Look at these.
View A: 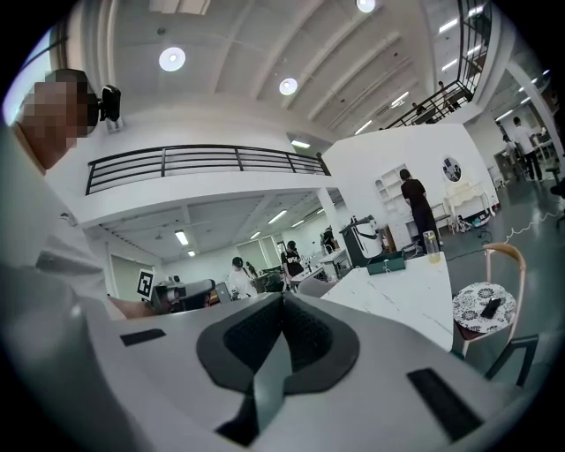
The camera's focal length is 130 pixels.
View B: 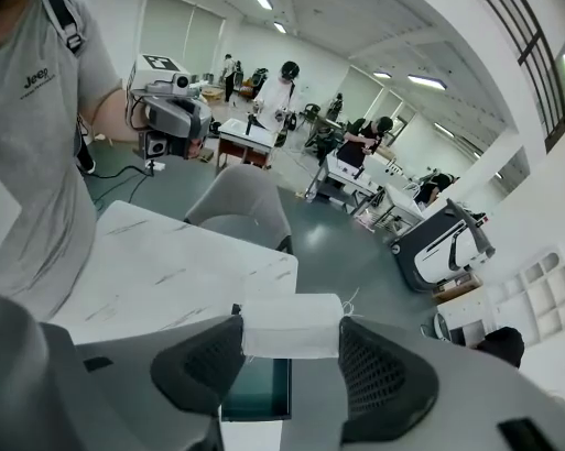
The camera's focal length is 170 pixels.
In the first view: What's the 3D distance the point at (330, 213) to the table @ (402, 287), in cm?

317 centimeters

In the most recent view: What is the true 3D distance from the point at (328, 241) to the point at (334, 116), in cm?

509 centimeters

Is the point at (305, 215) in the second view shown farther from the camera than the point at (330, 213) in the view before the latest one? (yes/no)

No

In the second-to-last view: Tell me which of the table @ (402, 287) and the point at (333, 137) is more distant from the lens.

The point at (333, 137)

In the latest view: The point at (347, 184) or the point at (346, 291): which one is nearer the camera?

The point at (346, 291)

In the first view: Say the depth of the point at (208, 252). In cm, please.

578 centimeters

